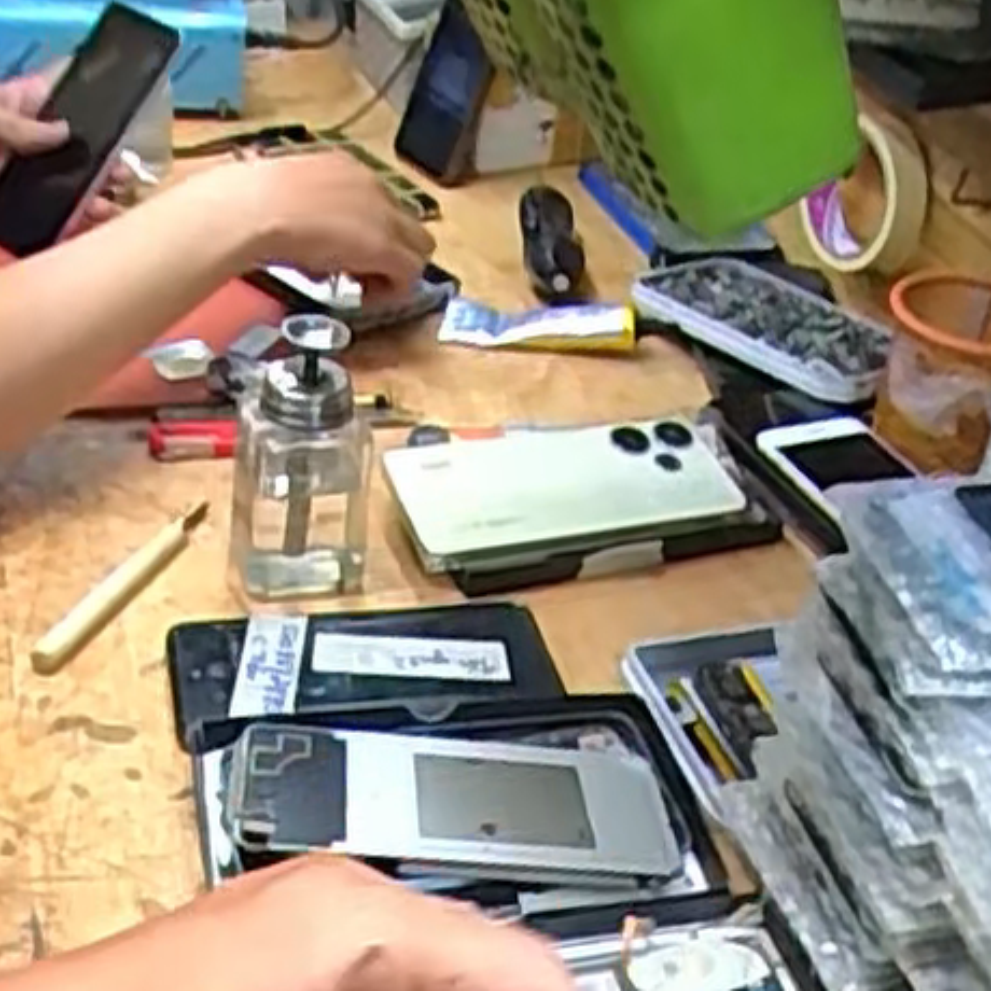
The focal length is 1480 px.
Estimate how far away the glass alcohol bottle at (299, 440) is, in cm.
65.8
